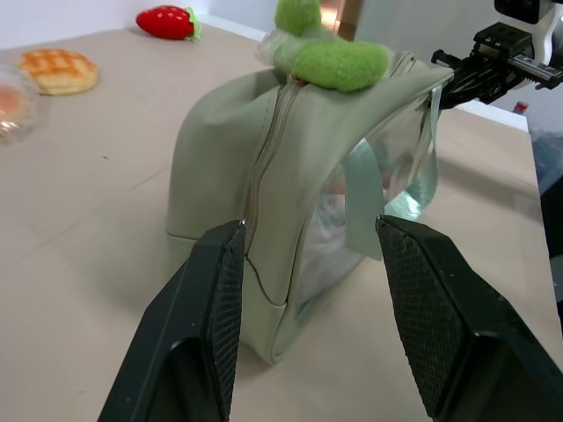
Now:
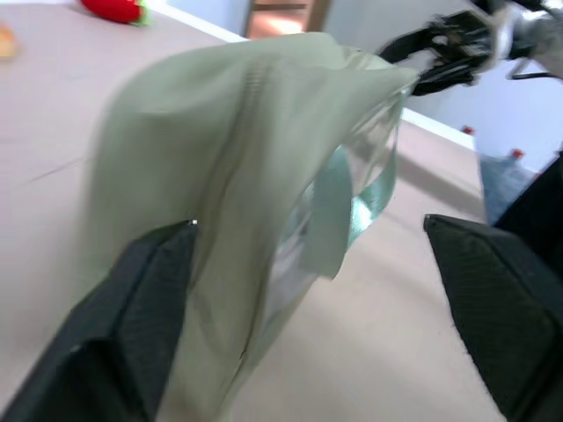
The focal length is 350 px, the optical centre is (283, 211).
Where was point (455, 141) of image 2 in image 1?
[509, 124]
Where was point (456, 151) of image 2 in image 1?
[507, 134]
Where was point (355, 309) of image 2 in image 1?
hidden
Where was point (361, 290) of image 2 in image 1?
hidden
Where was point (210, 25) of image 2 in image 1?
[254, 31]
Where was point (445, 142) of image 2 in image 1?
[495, 126]
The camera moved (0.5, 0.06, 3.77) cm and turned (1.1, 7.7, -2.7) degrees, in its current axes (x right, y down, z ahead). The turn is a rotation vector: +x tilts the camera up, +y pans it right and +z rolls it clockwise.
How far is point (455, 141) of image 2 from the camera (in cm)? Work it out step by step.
Match in image 1: (509, 124)
Lens distortion: small
Without the rotation = (509, 124) rotated by (-1.1, -7.7, 2.7) degrees = (450, 146)
Shift in x = 450 − 455 = -5 px, too small to triangulate
Estimated depth ≈ 68.1 cm
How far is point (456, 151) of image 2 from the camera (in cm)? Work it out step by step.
Match in image 1: (507, 134)
Lens distortion: small
Without the rotation = (507, 134) rotated by (-1.1, -7.7, 2.7) degrees = (448, 155)
Shift in x = 448 − 456 = -8 px, too small to triangulate
Estimated depth ≈ 62.5 cm
